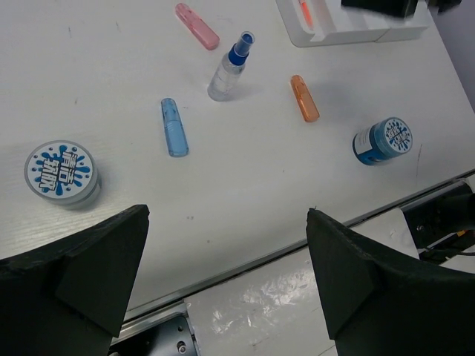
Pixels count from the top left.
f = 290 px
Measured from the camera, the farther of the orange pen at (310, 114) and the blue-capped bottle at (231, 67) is the orange pen.
